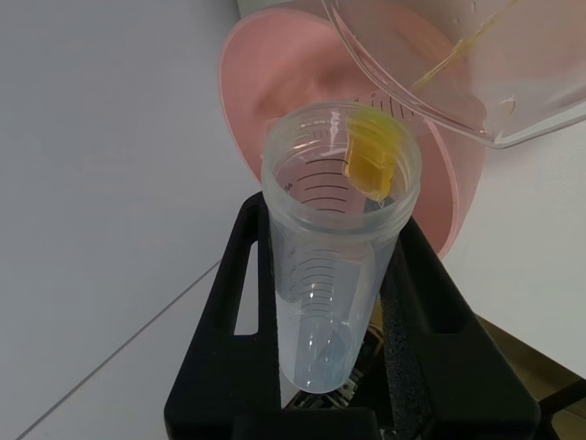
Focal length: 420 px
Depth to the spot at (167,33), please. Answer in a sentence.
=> The estimated depth of the spot at (167,33) from the camera is 10.6in.
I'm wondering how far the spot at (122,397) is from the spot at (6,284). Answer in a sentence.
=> The distance from the spot at (6,284) to the spot at (122,397) is 7.1in.
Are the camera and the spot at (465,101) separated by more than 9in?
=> no
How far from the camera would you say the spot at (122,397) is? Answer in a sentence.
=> The range from the camera to the spot at (122,397) is 15.5in.
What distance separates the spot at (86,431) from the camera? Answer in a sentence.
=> The distance between the lens and the spot at (86,431) is 14.8in.
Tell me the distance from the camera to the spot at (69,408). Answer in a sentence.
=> From the viewpoint of this photo, the spot at (69,408) is 13.8in away.
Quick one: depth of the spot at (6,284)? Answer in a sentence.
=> Looking through the camera, the spot at (6,284) is about 10.5in away.
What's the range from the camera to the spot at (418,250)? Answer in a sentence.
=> In this image, the depth of the spot at (418,250) is roughly 3.9in.
